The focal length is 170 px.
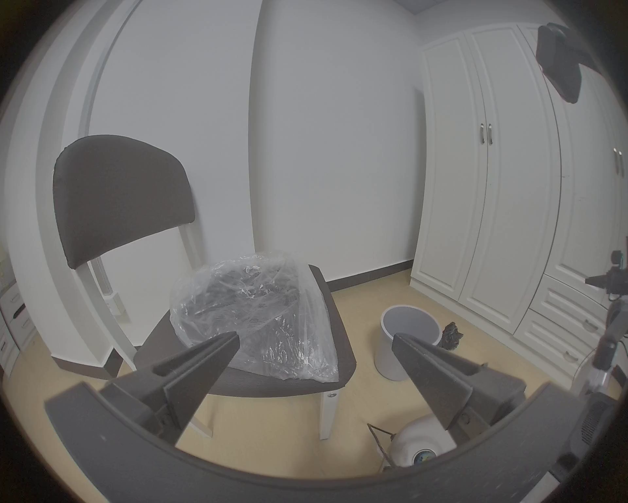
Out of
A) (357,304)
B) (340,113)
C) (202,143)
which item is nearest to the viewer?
(202,143)

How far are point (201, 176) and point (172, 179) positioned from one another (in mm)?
106

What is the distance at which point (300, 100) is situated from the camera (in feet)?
2.230

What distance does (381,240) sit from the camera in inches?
47.46

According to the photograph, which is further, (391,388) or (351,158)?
(351,158)

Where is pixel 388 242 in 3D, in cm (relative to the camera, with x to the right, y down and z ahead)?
(58.0, -7.4, 124.4)

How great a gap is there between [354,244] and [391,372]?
775mm

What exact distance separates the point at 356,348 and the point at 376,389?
213mm

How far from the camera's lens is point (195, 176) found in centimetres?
42.5

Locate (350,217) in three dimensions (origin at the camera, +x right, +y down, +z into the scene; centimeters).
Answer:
(23.1, -21.1, 103.3)

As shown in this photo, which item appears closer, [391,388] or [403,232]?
[391,388]

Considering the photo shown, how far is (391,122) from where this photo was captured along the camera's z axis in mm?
913

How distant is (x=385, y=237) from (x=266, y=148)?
3.252ft

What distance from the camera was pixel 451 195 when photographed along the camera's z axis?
78.9cm

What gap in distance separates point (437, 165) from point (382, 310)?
96.0cm

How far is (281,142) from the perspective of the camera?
0.730 meters

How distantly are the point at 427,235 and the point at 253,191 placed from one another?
3.575 feet

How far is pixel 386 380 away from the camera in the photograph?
1.763 ft

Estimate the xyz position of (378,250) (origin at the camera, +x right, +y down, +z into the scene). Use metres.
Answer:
(0.482, -0.013, 1.221)

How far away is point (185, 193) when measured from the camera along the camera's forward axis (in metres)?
0.392

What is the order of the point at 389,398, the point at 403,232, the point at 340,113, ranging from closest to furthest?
1. the point at 389,398
2. the point at 340,113
3. the point at 403,232

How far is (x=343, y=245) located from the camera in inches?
42.44

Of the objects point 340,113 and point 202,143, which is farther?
point 340,113
